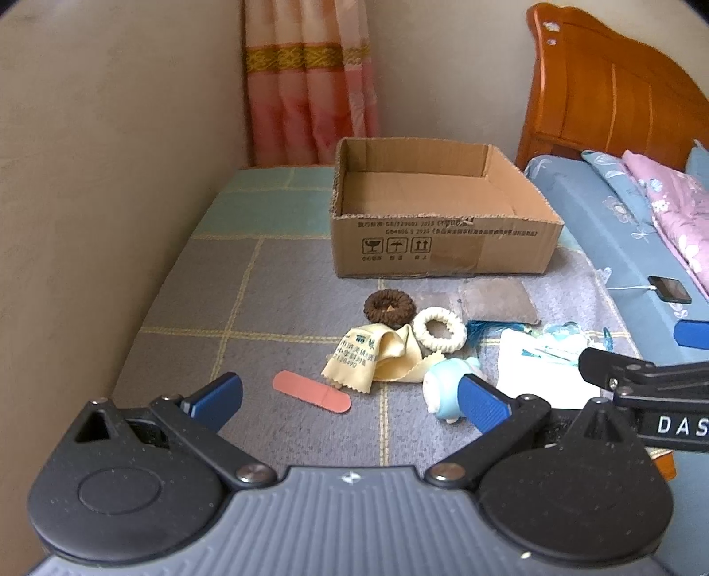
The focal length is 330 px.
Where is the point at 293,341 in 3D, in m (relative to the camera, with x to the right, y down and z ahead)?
(-0.054, 0.040, 0.299)

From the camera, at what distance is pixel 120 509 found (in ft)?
0.131

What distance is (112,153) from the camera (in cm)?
24.8

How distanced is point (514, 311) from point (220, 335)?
0.292 metres

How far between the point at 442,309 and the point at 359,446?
0.451ft

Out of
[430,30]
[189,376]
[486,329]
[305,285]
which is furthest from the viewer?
[430,30]

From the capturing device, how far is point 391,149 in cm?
48.6

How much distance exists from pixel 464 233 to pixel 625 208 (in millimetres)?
907

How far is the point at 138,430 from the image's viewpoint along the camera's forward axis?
0.262ft

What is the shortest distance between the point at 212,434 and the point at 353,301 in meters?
0.263

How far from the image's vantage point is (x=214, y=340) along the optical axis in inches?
11.72

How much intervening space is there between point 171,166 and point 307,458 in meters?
0.399

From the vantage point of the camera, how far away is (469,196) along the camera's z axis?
46.3 cm

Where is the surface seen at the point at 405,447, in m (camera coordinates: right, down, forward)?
(0.041, 0.113, 0.230)

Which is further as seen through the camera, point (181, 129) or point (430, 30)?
point (430, 30)

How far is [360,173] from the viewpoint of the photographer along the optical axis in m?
0.509

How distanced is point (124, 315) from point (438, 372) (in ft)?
1.020

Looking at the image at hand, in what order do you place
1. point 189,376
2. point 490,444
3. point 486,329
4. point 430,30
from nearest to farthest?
point 490,444
point 189,376
point 486,329
point 430,30

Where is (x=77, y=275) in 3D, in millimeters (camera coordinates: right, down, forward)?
(-242, -19, 216)

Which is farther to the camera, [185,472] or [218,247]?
[218,247]

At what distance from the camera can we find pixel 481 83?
3.185ft

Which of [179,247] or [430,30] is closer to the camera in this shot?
[179,247]

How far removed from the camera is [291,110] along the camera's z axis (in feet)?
2.273
